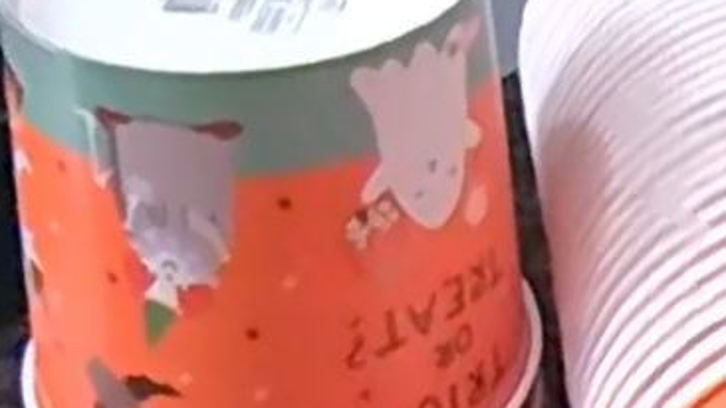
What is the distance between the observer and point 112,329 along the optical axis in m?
0.41

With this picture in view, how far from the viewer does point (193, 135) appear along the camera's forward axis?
37.0cm

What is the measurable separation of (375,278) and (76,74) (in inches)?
3.65

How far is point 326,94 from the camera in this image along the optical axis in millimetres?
365

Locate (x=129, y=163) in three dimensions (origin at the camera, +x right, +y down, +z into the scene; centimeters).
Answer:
(-5.8, -1.0, 37.9)

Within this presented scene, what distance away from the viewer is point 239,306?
39.3 centimetres

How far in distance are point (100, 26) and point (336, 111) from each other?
2.96 inches

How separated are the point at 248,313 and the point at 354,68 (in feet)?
0.24

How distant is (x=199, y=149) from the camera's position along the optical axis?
0.37 meters

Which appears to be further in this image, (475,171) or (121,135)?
(475,171)

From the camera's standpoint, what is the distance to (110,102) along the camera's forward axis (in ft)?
1.23

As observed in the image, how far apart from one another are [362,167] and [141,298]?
70mm

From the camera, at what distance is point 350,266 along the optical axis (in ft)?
1.28

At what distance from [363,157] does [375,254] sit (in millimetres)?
30

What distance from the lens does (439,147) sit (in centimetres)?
39.4

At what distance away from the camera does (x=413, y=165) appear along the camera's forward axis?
1.274ft

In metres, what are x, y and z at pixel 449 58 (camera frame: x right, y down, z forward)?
(0.023, -0.038, 0.387)

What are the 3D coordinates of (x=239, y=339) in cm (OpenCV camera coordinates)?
(-3.3, 3.6, 39.7)

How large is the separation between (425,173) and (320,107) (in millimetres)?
41
